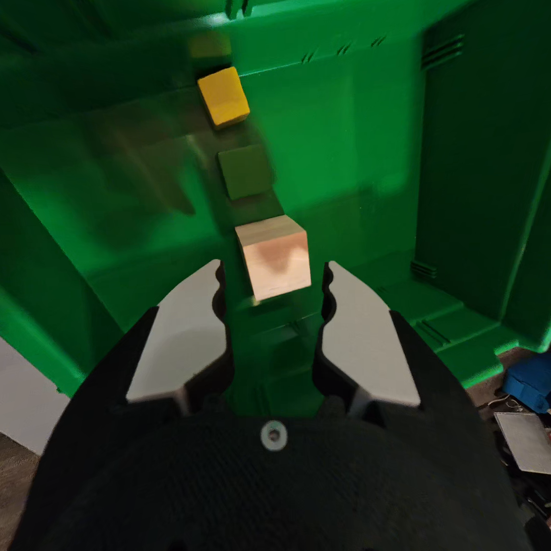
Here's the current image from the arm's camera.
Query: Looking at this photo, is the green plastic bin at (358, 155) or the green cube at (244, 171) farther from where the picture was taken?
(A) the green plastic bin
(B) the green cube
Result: (A)
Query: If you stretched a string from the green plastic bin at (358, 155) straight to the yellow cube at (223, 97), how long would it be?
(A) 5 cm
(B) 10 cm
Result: (B)
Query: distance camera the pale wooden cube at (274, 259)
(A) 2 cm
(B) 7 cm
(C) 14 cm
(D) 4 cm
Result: (C)
